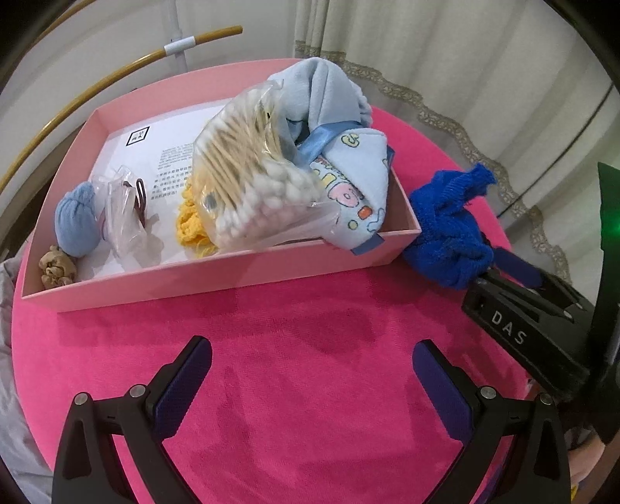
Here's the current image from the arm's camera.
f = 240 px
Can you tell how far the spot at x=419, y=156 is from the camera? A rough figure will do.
The camera is 25 centimeters from the spot at x=419, y=156.
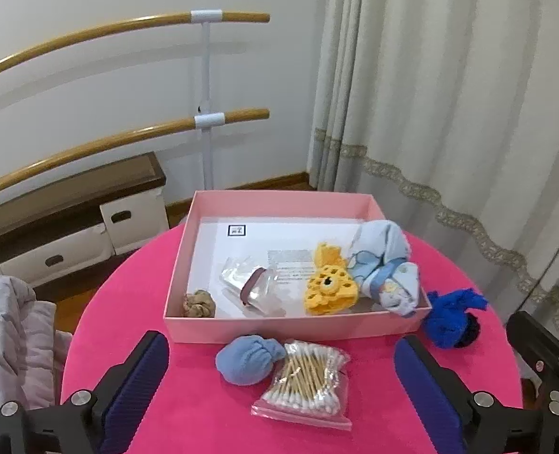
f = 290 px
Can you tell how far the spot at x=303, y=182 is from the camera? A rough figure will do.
The camera is 172 centimeters from the spot at x=303, y=182.
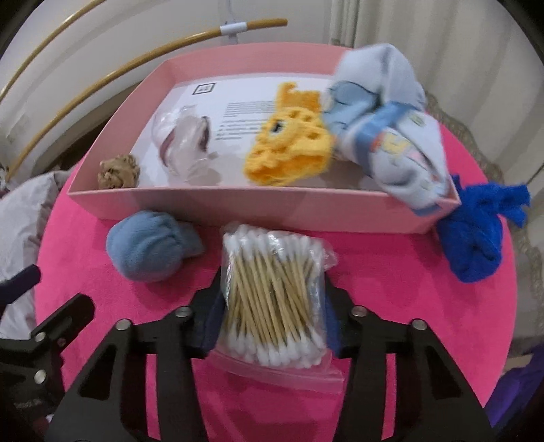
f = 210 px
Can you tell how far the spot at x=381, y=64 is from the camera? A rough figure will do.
The camera is 9 centimeters from the spot at x=381, y=64.
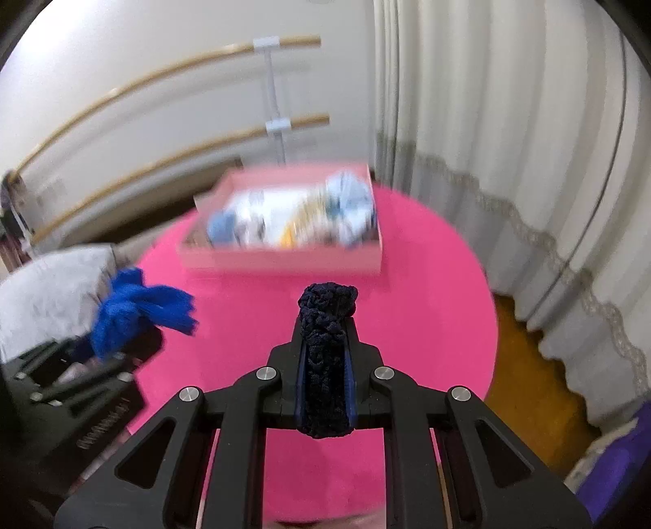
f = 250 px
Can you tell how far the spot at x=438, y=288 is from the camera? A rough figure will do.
The camera is 25 centimeters from the spot at x=438, y=288.
